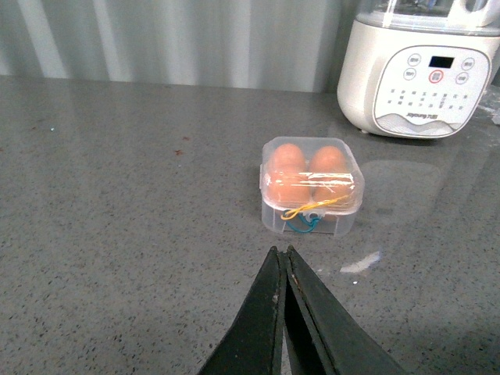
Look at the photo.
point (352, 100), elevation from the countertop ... 2 inches.
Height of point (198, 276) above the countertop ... 0 inches.
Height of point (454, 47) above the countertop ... 6 inches.
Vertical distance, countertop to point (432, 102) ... 3 inches.
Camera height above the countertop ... 8 inches.
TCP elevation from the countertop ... 5 inches.
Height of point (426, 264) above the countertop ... 0 inches.
